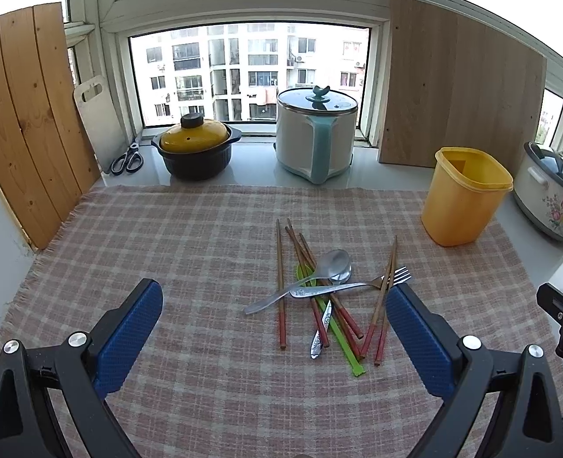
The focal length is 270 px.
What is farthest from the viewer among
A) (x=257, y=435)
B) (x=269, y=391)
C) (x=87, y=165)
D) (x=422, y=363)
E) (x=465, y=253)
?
(x=87, y=165)

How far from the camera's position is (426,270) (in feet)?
1.255

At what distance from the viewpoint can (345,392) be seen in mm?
259

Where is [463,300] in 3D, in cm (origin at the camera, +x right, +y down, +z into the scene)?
(27.8, 11.5, 33.7)

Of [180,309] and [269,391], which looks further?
[180,309]

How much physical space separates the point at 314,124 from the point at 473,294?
394 millimetres

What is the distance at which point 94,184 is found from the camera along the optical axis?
0.534 m

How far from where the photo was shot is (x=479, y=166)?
1.319ft

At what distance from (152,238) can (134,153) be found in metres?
0.336

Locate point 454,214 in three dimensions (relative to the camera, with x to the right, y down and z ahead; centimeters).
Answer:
(27.4, -1.7, 36.7)

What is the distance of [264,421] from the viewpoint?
0.772 ft

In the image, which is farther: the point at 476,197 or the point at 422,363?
the point at 476,197

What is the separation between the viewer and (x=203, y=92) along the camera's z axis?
64.5 centimetres

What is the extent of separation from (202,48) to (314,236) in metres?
0.545

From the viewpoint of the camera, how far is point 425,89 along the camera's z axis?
50.1 cm

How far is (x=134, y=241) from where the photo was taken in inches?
16.20

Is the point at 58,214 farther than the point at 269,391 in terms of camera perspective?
Yes

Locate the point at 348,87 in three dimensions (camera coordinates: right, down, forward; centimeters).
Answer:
(18.0, -36.9, 62.9)

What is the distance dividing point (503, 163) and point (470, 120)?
201 millimetres

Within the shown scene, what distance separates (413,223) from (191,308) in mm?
400

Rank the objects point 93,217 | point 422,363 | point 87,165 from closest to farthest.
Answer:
point 422,363, point 93,217, point 87,165

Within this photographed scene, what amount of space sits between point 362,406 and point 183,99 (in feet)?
2.550

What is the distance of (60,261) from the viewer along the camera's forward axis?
14.24 inches
